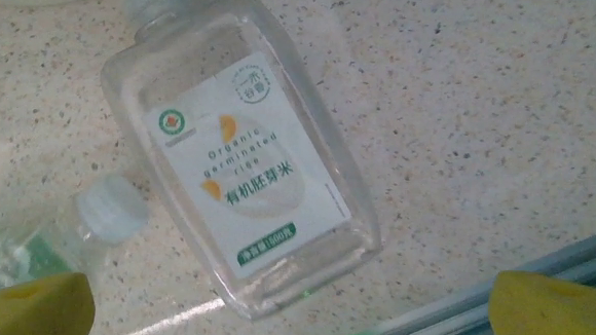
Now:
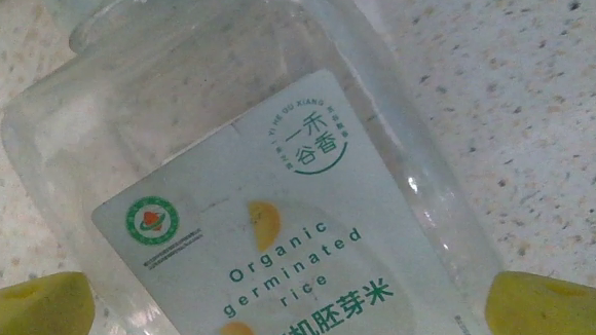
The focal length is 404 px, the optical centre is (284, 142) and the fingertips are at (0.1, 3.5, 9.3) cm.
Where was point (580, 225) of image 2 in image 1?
[442, 164]
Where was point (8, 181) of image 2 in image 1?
[91, 100]
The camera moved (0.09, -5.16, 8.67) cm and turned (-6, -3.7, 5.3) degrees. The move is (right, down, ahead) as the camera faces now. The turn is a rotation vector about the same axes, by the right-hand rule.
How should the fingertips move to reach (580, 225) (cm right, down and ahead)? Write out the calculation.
In image 1: (442, 164)
Lens distortion: small
Corrected for the turn = (442, 164) rotated by (6, 3.7, -5.3) degrees = (473, 105)
Disparity in y = 105 - 225 = -120 px
Pixels from centre = 105 - 142 = -37 px
Depth = (focal length · move down - pixels from centre · move ahead) / disparity = (404 · (-5.16) - (-37) · 8.67) / (-120) = (-2084.64 - (-320.79)) / (-120) = -1763.85 / (-120) = 14.7 cm
Right of the camera ≈ 10.9 cm
Down from the camera ≈ 3.1 cm
Offset = (right, down, depth) - fingertips = (10.9, 3.1, 14.7) - (0.1, 3.5, 9.3) = (10.8, -0.4, 5.4) cm
Would closing now pinch that exact spot? no
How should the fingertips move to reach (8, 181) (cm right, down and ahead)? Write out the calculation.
In image 1: (91, 100)
Lens distortion: small
Corrected for the turn = (91, 100) rotated by (6, 3.7, -5.3) degrees = (115, 75)
Disparity in x = 115 - 8 = 107 px
Pixels from centre = 115 - 284 = -169 px
Depth = (focal length · move right - pixels from centre · move ahead) / disparity = (404 · 0.09 - (-169) · 8.67) / 107 = (36.36 - (-1465.23)) / 107 = 1501.59 / 107 = 14.0 cm
Right of the camera ≈ -9.7 cm
Down from the camera ≈ 1.4 cm
Offset = (right, down, depth) - fingertips = (-9.7, 1.4, 14.0) - (0.1, 3.5, 9.3) = (-9.8, -2.1, 4.7) cm
Would closing now pinch that exact spot? no
